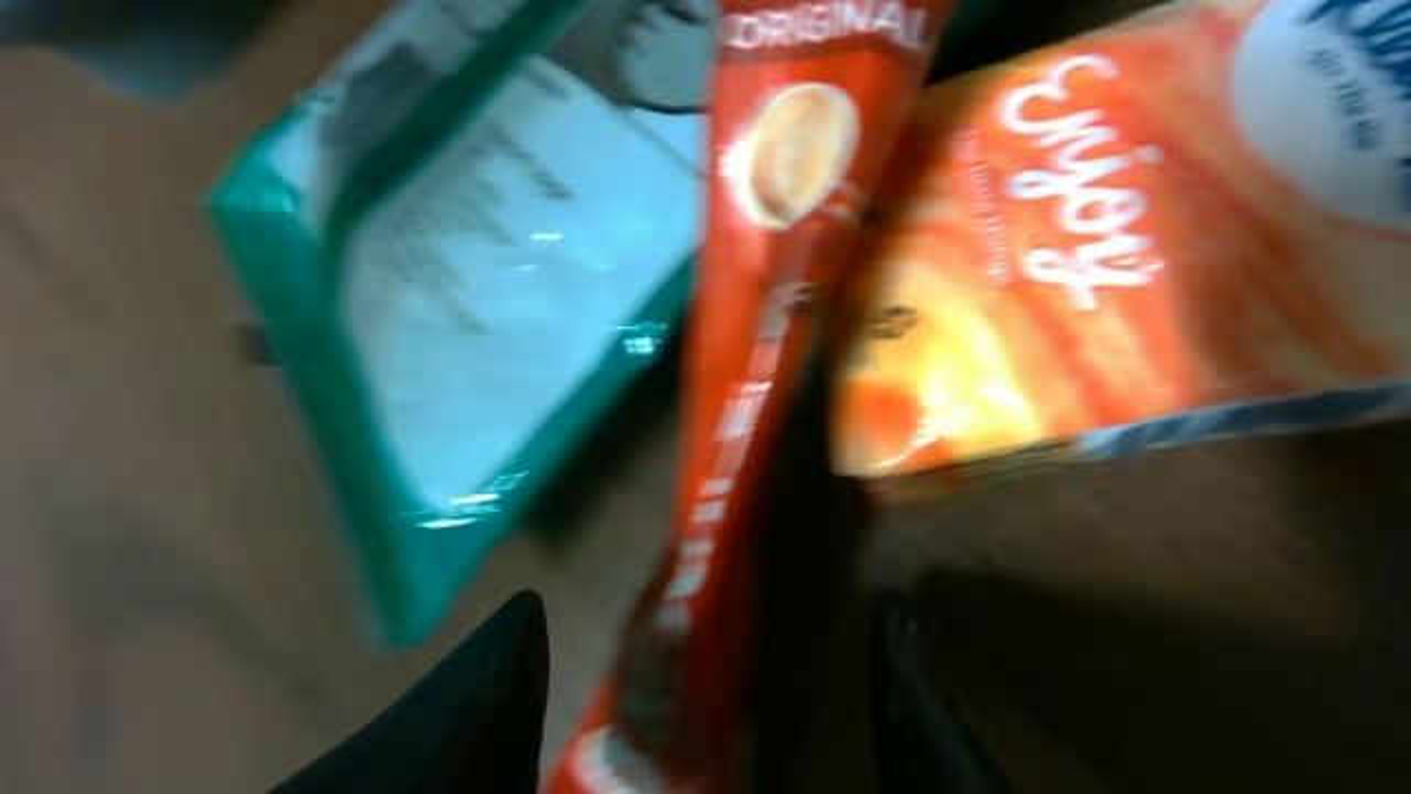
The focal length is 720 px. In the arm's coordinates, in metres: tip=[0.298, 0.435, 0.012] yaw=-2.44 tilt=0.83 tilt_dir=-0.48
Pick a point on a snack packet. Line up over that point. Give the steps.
Snack packet: pixel (821, 67)
Where the gripper would land: (697, 656)
Offset right in the image ≈ 0.026 m
Offset up in the image ≈ 0.068 m
Image right, in the arm's axes = (cos(yaw), sin(yaw)) = (cos(-2.44), sin(-2.44)) = (-0.764, -0.645)
Image up, in the arm's axes = (-sin(yaw), cos(yaw)) = (0.645, -0.764)
Move = offset right * image right + offset up * image up = 0.026 * (-0.764, -0.645) + 0.068 * (0.645, -0.764) = (0.024, -0.069) m
Target = tip + move = (0.298, 0.435) + (0.024, -0.069) = (0.322, 0.366) m
Distance to move = sqrt(0.024^2 + (-0.069)^2) = 0.073 m
Lined up before the move (within 0.02 m)? 0.073 >= 0.02, so no
